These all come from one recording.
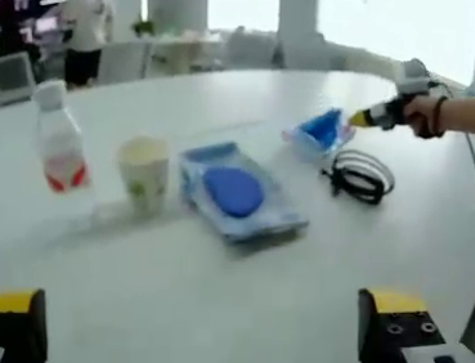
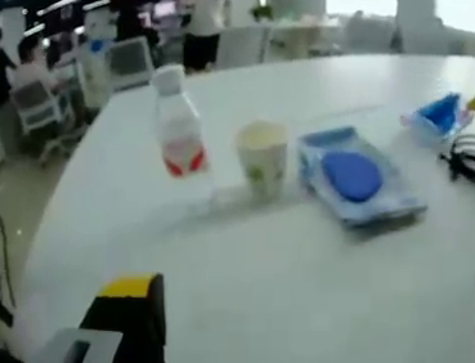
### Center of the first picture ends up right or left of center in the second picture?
Right.

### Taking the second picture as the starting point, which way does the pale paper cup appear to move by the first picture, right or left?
Left.

